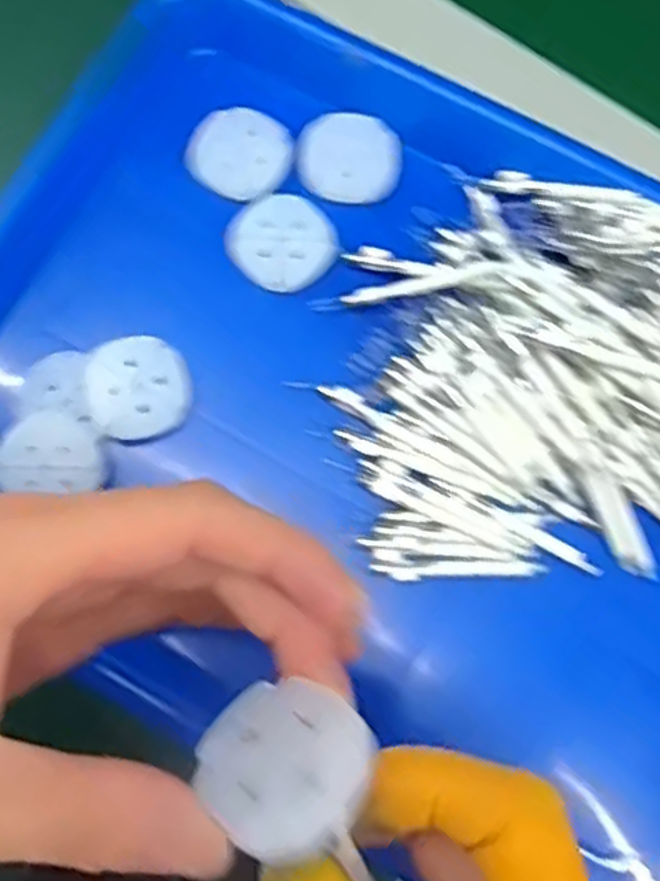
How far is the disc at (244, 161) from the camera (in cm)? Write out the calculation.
Opposite edges: (183, 155), (293, 155)
True size ≈ 4.2 cm
Size in pixels = 293 - 183 = 110 px
Focal length ≈ 860 px
Depth = focal length × true size / size in pixels = 860 × 4.2 / 110 = 32.8 cm
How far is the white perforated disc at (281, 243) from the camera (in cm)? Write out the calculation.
Opposite edges: (224, 242), (338, 242)
True size ≈ 4.3 cm
Size in pixels = 338 - 224 = 114 px
Depth = focal length × true size / size in pixels = 860 × 4.3 / 114 = 32.4 cm
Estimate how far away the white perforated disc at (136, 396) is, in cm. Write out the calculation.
Opposite edges: (80, 387), (191, 387)
True size ≈ 3.9 cm
Size in pixels = 191 - 80 = 111 px
Depth = focal length × true size / size in pixels = 860 × 3.9 / 111 = 30.2 cm
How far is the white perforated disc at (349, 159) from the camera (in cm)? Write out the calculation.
Opposite edges: (296, 158), (402, 158)
True size ≈ 4.1 cm
Size in pixels = 402 - 296 = 106 px
Depth = focal length × true size / size in pixels = 860 × 4.1 / 106 = 33.3 cm
